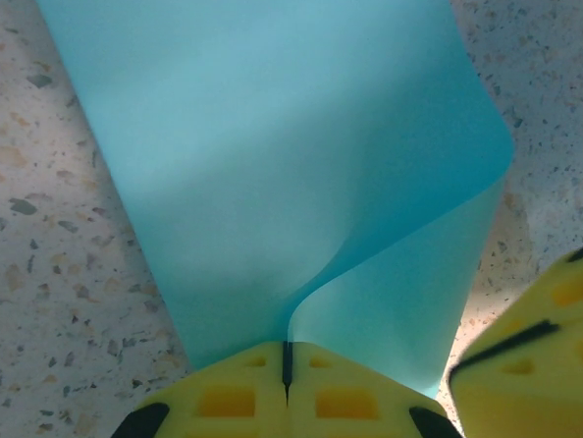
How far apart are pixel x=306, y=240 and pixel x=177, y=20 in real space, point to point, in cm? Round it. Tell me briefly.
The distance separating pixel x=306, y=240 and pixel x=177, y=20 is roughly 6 cm.
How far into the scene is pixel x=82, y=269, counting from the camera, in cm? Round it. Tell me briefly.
The camera sees pixel x=82, y=269 at a depth of 8 cm.
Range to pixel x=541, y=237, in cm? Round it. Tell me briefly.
The range from the camera to pixel x=541, y=237 is 12 cm.
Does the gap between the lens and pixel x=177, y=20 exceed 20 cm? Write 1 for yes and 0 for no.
0
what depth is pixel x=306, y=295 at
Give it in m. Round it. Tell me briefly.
Along the camera's viewing axis, pixel x=306, y=295 is 0.10 m out.
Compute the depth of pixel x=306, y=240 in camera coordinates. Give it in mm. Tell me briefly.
Pixel x=306, y=240 lies at roughly 94 mm from the camera.
